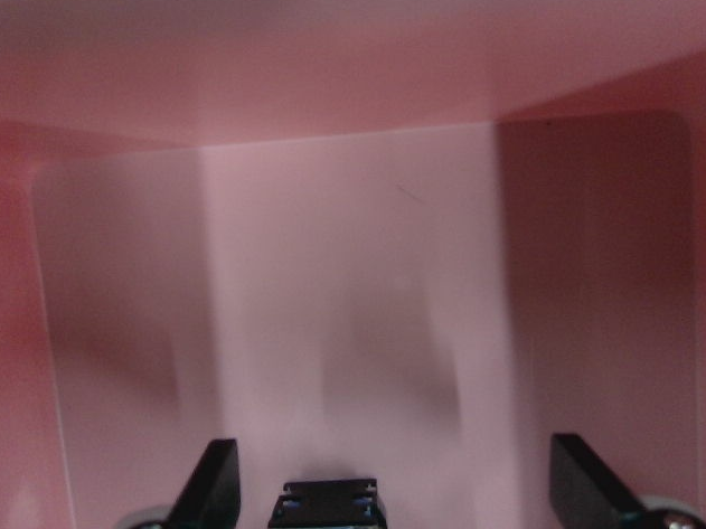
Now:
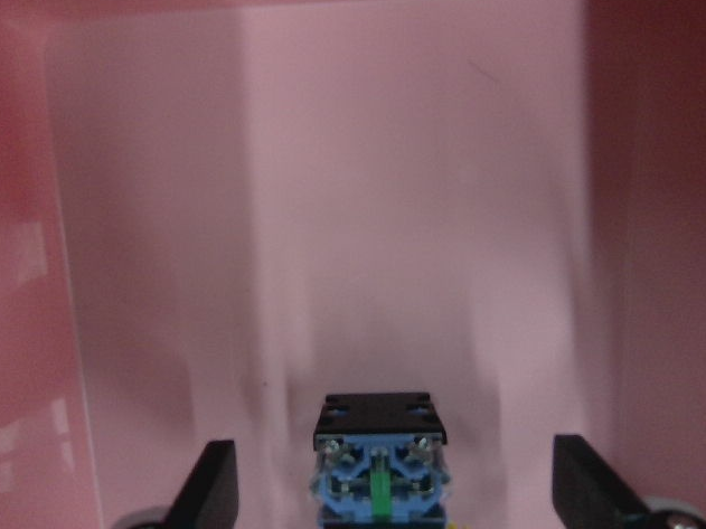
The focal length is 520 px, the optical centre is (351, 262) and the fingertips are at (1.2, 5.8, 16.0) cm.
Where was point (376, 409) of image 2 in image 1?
[324, 502]
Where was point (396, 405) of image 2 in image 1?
[343, 496]
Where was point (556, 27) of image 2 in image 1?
[472, 156]
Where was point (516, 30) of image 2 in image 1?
[436, 159]
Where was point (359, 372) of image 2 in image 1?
[313, 463]
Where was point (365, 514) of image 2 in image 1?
out of view
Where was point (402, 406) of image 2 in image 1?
[348, 496]
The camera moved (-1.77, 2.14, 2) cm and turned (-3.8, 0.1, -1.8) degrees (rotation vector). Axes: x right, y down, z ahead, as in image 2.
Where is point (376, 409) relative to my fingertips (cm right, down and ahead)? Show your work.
In image 1: (324, 502)
Lens distortion: small
Without the rotation = (324, 502) rotated by (3.8, -0.1, 1.8) degrees = (317, 460)
Parallax in x = 317 - 376 = -59 px
Pixels from centre = 317 - 351 = -34 px
Depth = (focal length · move right - pixels from centre · move ahead) / parallax = (520 · (-1.77) - (-34) · 2) / (-59) = (-920.4 - (-68)) / (-59) = -852.4 / (-59) = 14.4 cm
Right of the camera = (x - centre x) · depth / focal length = (376 - 351) · 14.4 / 520 = 0.7 cm
Down from the camera = (y - centre y) · depth / focal length = (409 - 262) · 14.4 / 520 = 4.1 cm
From the fingertips = (right, down, depth) - fingertips = (0.7, 4.1, 14.4) - (1.2, 5.8, 16.0) = (-0.5, -1.7, -1.6) cm
If I closed now, would that point be between the fingertips? no
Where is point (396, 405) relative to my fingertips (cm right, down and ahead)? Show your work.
In image 1: (343, 496)
Lens distortion: small
Without the rotation = (343, 496) rotated by (3.8, -0.1, 1.8) degrees = (336, 455)
Parallax in x = 336 - 396 = -60 px
Pixels from centre = 336 - 351 = -15 px
Depth = (focal length · move right - pixels from centre · move ahead) / parallax = (520 · (-1.77) - (-15) · 2) / (-60) = (-920.4 - (-30)) / (-60) = -890.4 / (-60) = 14.8 cm
Right of the camera = (x - centre x) · depth / focal length = (396 - 351) · 14.8 / 520 = 1.3 cm
Down from the camera = (y - centre y) · depth / focal length = (405 - 262) · 14.8 / 520 = 4.1 cm
From the fingertips = (right, down, depth) - fingertips = (1.3, 4.1, 14.8) - (1.2, 5.8, 16.0) = (0.1, -1.7, -1.2) cm
If I closed now, would that point be between the fingertips? no
